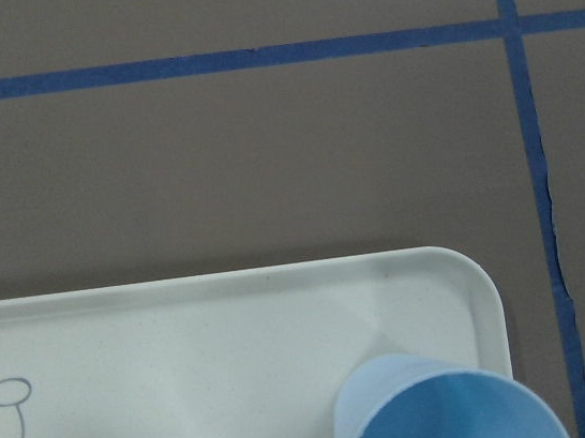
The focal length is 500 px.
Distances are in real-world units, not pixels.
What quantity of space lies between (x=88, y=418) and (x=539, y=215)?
0.237 m

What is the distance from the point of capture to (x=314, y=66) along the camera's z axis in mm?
249

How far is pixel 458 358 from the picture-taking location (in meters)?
0.238

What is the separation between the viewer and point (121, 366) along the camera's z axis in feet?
0.752

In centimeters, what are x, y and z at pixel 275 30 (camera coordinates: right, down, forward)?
(-0.8, -9.3, 25.0)

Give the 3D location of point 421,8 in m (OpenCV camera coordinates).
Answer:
(0.066, -0.108, 0.255)

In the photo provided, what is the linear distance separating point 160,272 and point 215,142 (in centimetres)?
6.7

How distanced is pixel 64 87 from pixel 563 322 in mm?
269

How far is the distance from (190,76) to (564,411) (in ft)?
0.809

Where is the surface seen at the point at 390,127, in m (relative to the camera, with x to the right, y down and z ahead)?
(0.049, -0.045, 0.248)

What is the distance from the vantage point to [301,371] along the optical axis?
234 mm

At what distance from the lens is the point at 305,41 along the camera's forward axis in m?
0.250

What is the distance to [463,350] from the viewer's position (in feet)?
0.781

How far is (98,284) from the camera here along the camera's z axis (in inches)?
9.21

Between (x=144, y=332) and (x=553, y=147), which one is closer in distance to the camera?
(x=144, y=332)

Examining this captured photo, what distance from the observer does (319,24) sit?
0.251 meters

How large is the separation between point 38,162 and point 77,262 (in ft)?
0.168

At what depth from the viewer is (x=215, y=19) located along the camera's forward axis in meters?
0.248

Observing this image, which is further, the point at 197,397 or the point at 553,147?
the point at 553,147

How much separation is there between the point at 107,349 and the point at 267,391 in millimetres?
76
